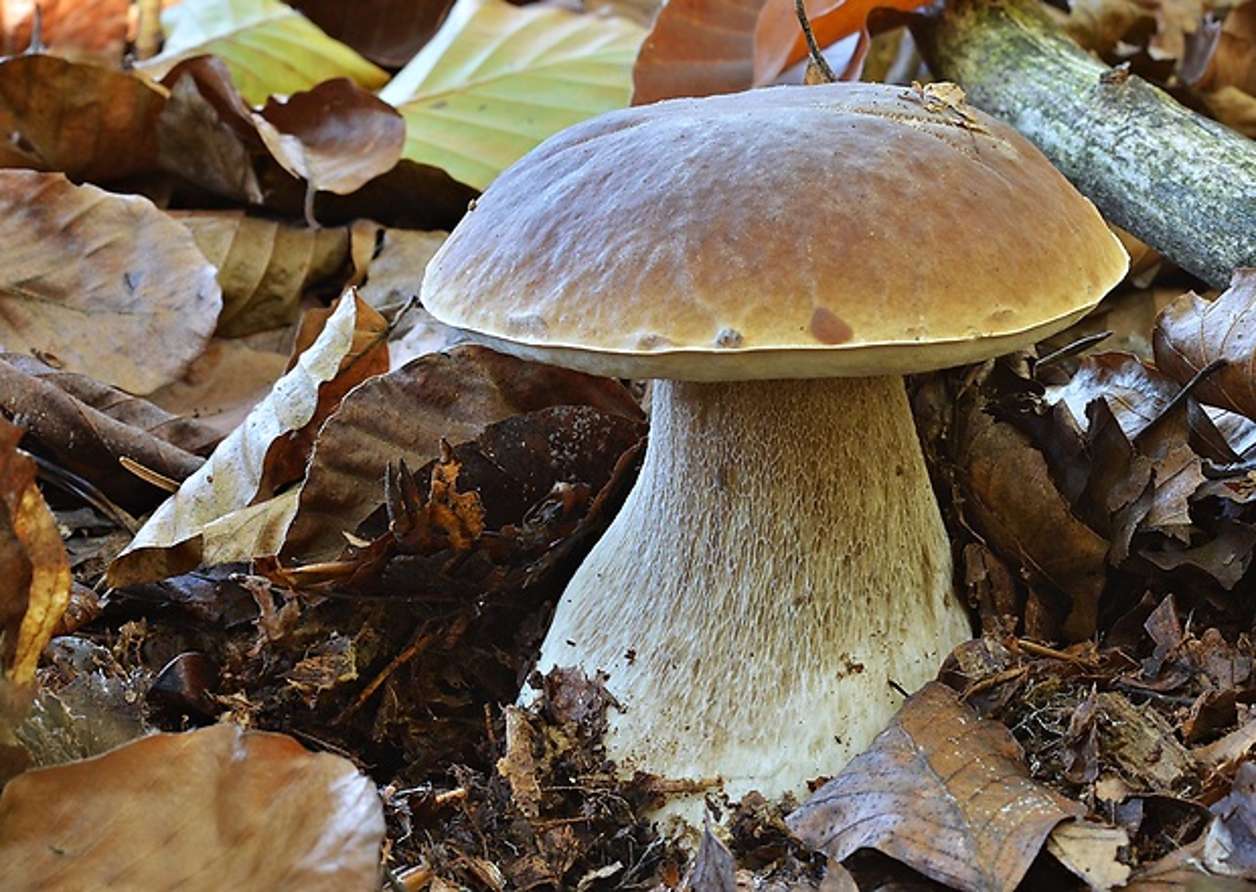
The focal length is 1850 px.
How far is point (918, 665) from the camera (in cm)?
32.4
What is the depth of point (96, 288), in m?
0.429
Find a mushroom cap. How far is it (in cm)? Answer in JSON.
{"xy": [774, 242], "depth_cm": 27.5}
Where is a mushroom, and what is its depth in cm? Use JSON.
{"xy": [768, 394], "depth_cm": 31.7}
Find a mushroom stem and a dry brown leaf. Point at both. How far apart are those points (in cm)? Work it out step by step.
Mushroom stem: at (766, 584), depth ≈ 32.2 cm
Dry brown leaf: at (422, 430), depth ≈ 36.7 cm
Offset across the image ≈ 7.0 cm
Depth offset = 36.7 - 32.2 = 4.5 cm
Distance = √(offset across the image² + depth offset²) = √(7.0² + 4.5²) = 8.3 cm
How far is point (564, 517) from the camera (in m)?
0.362
